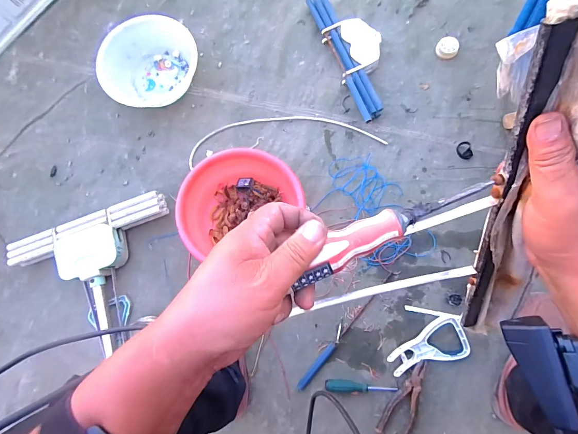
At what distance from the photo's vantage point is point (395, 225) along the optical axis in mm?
230

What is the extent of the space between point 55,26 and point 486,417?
54.96 inches

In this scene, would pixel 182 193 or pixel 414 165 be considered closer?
pixel 182 193

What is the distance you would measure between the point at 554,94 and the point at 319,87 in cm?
64.9

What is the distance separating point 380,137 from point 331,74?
210 mm

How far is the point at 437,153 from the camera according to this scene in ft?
2.34

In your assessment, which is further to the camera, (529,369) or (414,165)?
(414,165)

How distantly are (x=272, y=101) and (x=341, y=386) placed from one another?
26.73 inches

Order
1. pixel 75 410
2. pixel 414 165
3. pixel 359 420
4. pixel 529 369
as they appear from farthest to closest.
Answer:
pixel 414 165, pixel 359 420, pixel 529 369, pixel 75 410

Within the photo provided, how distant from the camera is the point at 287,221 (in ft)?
0.82

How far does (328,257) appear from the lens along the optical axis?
227 millimetres

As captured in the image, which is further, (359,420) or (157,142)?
(157,142)

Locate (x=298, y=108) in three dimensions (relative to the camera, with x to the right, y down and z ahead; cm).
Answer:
(2.5, -27.7, 77.1)

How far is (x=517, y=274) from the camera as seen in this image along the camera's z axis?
12.27 inches

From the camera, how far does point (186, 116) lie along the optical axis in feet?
2.60

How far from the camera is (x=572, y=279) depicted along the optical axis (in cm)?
21.2

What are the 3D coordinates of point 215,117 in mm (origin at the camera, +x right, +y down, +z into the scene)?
(-190, -257, 792)

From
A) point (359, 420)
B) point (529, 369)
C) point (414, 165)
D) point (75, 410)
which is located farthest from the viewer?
point (414, 165)

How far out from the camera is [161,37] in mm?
820

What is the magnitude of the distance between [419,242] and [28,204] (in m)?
0.96

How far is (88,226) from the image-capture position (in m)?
0.70

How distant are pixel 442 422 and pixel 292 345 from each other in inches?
13.17

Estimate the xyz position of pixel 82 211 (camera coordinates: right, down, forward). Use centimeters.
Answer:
(-51.7, -1.5, 77.2)
